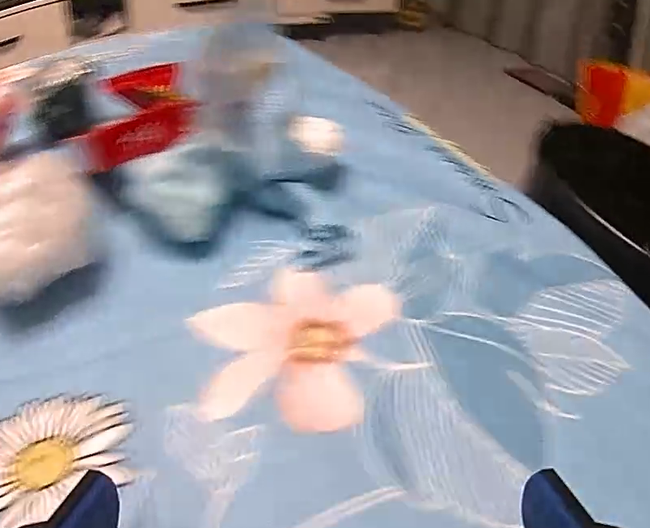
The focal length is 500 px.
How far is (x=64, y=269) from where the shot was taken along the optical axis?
8.18 inches

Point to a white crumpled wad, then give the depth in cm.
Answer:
(27, 232), 19.4 cm

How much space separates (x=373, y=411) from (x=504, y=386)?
59mm

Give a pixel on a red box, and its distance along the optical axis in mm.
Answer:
[141, 127], 270 mm

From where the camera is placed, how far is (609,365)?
0.210 metres

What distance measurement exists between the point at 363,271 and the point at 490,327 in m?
0.067

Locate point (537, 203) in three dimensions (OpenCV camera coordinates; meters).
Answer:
(0.138, -0.043, 0.305)

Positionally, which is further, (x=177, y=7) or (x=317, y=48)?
(x=317, y=48)

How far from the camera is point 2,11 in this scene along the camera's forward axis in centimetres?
133.9

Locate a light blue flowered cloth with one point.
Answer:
(305,333)

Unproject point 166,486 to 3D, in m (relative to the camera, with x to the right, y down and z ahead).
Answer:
(-0.055, 0.076, 0.154)

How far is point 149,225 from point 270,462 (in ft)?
0.514

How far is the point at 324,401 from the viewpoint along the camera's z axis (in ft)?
0.612

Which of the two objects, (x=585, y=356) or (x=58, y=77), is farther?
(x=58, y=77)

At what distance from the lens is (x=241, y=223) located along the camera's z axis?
269mm

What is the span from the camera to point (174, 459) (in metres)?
0.162

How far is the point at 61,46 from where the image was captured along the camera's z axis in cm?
155.3

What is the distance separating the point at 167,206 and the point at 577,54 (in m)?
2.370

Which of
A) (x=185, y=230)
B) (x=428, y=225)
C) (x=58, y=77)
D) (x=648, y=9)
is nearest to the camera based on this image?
(x=185, y=230)

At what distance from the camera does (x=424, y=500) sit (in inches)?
6.19
